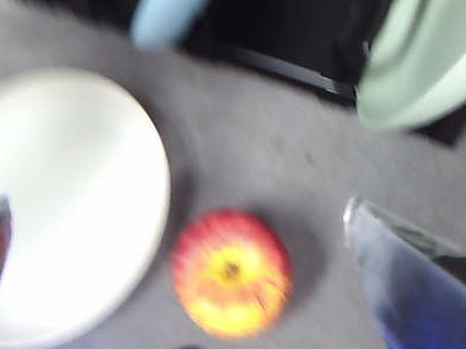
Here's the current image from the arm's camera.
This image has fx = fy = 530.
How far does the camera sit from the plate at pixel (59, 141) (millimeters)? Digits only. 415
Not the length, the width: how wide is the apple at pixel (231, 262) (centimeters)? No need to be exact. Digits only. 7
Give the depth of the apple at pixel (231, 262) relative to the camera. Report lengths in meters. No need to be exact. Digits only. 0.29
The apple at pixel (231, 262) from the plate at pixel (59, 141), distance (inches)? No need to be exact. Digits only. 7
